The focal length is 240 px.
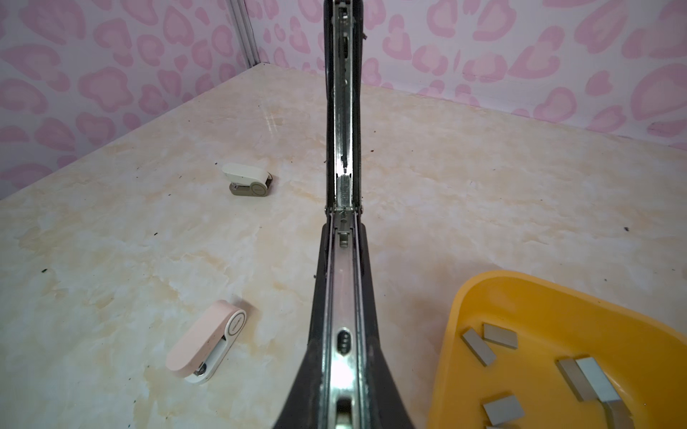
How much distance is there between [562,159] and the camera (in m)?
0.366

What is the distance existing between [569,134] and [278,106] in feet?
1.794

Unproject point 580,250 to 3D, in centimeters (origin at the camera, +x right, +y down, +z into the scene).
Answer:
(27.0, 3.8, 27.1)

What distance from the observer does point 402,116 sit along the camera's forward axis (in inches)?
18.52

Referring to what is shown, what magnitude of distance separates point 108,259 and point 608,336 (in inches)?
20.31

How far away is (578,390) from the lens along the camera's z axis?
18.8 centimetres

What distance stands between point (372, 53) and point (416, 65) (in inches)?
4.25

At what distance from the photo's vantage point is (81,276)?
29.3 cm

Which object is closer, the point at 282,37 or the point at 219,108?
the point at 219,108

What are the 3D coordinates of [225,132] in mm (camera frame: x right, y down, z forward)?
(-231, -153, 480)

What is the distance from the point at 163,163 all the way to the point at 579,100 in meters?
0.738

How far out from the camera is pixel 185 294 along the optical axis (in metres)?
0.270

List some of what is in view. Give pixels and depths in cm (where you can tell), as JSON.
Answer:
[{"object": "tray", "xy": [480, 297], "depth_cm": 20.1}, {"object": "opened black stapler", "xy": [340, 260]}]

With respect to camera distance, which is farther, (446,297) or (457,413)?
(446,297)

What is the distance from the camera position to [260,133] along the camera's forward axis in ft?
1.538

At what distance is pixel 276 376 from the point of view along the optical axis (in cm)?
21.5

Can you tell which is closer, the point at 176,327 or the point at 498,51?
the point at 176,327

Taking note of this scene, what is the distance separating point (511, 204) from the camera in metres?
0.318
